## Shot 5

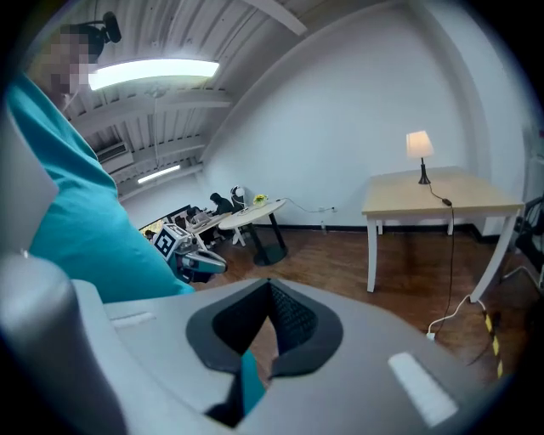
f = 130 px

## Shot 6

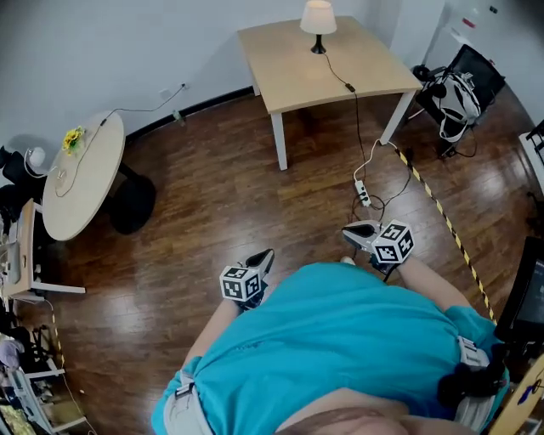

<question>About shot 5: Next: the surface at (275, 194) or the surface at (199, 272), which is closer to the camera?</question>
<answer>The surface at (199, 272)</answer>
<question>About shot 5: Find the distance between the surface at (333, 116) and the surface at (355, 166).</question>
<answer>Roughly 0.67 m</answer>
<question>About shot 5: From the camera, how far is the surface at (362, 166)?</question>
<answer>Roughly 1.27 m</answer>
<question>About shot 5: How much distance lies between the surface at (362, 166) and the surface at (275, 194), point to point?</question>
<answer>Roughly 1.48 m</answer>
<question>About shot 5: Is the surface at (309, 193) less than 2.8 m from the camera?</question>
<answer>Yes</answer>
